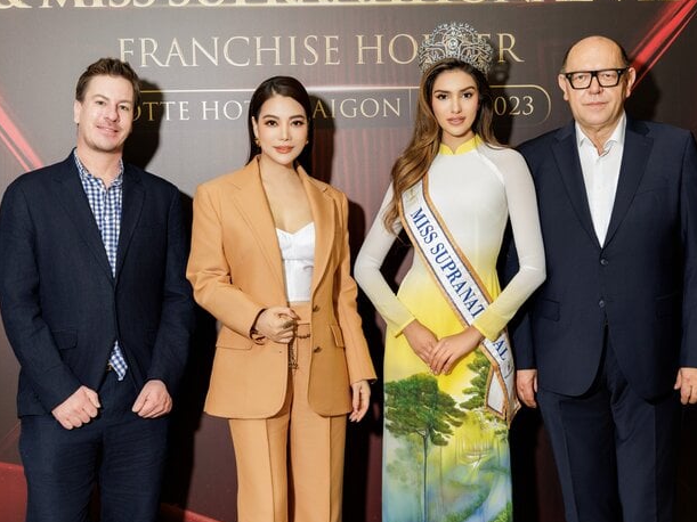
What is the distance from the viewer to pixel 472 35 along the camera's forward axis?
2.71 m

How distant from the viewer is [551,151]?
2.64 meters

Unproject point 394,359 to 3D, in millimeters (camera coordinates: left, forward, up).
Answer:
(-127, 2645, -275)

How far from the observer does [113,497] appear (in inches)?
104

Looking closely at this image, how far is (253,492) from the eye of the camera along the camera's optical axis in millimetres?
2535

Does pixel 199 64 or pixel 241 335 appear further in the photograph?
pixel 199 64

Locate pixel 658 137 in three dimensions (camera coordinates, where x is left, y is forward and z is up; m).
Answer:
(-0.84, 2.56, 0.33)

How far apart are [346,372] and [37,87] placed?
142 cm

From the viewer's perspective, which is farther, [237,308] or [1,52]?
[1,52]

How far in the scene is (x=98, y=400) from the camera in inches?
99.0

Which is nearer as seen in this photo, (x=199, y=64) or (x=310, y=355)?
(x=310, y=355)

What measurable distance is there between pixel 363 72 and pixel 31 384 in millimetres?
1446

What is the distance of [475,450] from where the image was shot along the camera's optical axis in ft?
8.46

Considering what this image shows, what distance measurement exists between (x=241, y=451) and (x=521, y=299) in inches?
33.8

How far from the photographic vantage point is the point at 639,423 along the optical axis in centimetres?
253

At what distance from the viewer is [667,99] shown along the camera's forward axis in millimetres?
3172

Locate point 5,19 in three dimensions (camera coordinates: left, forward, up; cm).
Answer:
(112, 310, 78)

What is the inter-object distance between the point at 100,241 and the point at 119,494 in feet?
2.31

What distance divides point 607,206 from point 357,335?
0.77 metres

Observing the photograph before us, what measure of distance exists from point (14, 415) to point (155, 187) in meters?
1.02

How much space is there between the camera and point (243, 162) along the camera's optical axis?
3.18m
